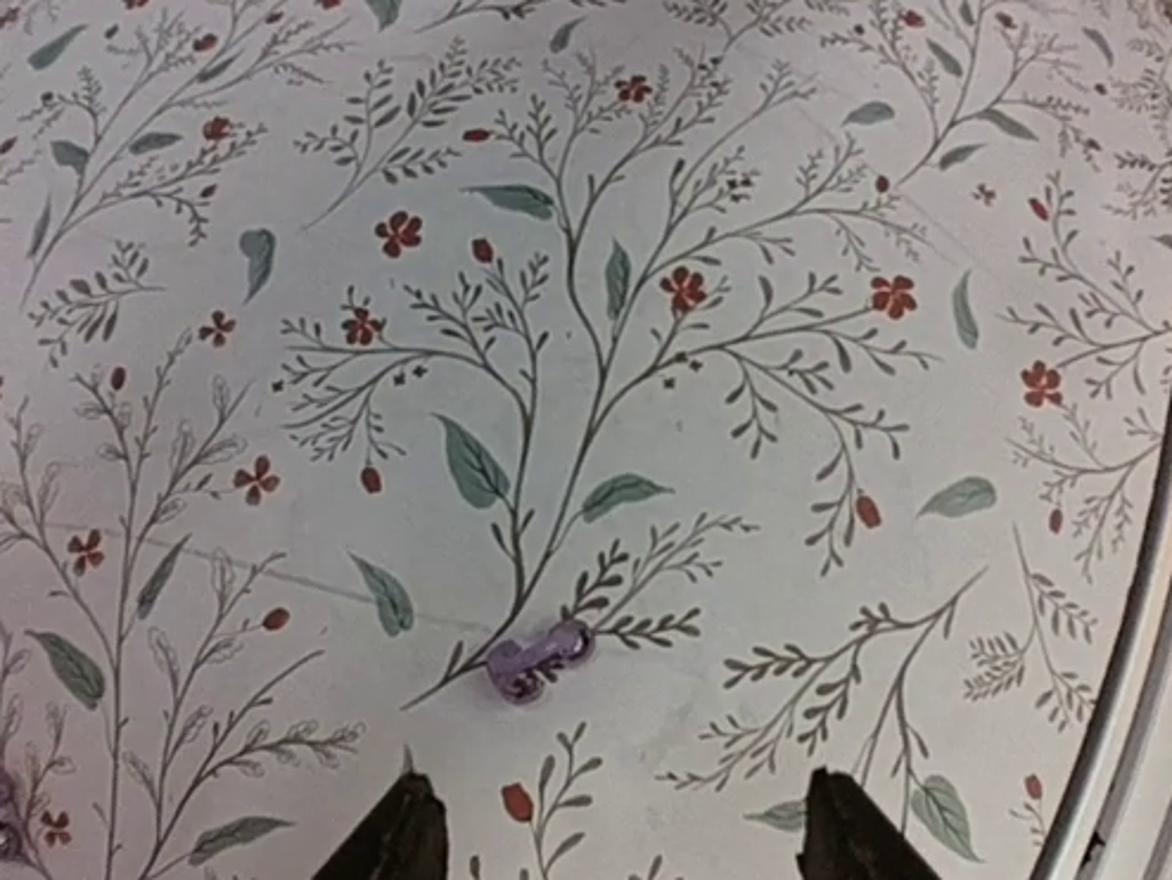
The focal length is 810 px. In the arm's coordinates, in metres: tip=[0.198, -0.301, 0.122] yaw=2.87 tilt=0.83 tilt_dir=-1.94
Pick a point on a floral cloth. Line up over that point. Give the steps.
Floral cloth: pixel (423, 252)
Spot straight below the gripper: (577, 757)
Error right in the picture ≈ -0.053 m
Error up in the picture ≈ 0.153 m
Picture right, in the arm's axes = (cos(yaw), sin(yaw)) = (cos(2.87), sin(2.87)) = (-0.963, 0.268)
Picture up, in the arm's axes = (-sin(yaw), cos(yaw)) = (-0.268, -0.963)
Move = error right · picture right + error up · picture up = -0.053 · (-0.963, 0.268) + 0.153 · (-0.268, -0.963) = (0.010, -0.162) m
Target = tip + move = (0.198, -0.301) + (0.010, -0.162) = (0.208, -0.463) m
Length of the move = √(0.010² + (-0.162)²) = 0.162 m
Lined up already (within 0.02 m)? 0.162 ≥ 0.02, so no
